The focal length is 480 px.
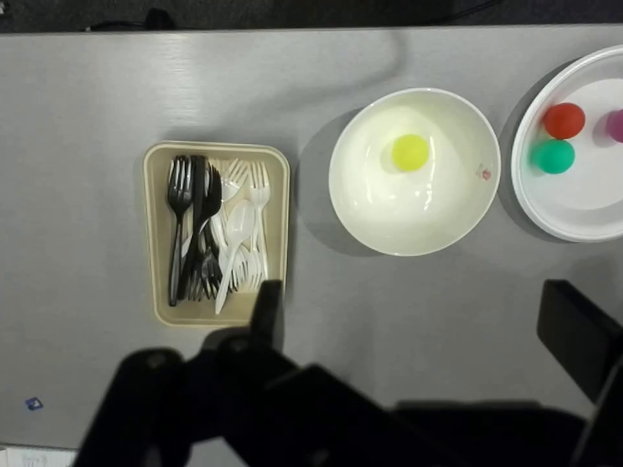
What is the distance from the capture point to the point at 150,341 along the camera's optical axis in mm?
633

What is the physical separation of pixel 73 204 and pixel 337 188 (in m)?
0.309

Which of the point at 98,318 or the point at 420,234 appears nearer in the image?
the point at 420,234

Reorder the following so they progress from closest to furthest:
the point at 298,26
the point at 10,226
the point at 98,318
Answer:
the point at 10,226 → the point at 98,318 → the point at 298,26

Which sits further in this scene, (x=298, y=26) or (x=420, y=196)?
(x=298, y=26)

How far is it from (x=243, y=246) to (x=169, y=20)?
0.847 m

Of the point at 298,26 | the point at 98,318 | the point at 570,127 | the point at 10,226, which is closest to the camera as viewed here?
the point at 570,127

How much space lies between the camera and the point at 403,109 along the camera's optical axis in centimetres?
51.2

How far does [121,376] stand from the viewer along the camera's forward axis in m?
0.104

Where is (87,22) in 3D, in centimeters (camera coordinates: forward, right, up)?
(118.4, -55.3, 52.2)

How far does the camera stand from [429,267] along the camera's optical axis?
612 mm

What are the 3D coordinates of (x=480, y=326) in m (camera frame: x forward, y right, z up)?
(0.653, 0.233, -0.128)

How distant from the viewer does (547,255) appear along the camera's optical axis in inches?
24.22

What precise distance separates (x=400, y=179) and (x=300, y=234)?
13.7cm

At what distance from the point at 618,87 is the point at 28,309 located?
0.757 m

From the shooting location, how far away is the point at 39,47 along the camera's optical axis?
49.6cm

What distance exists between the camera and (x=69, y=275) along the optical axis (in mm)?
592

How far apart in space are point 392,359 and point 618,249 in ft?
1.089

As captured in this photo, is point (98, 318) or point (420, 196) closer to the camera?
point (420, 196)

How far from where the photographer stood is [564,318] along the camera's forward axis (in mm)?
142

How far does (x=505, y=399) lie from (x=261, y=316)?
0.688 m

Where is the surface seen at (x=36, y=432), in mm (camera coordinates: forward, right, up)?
(678, -388, -281)

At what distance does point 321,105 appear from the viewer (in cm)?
53.1
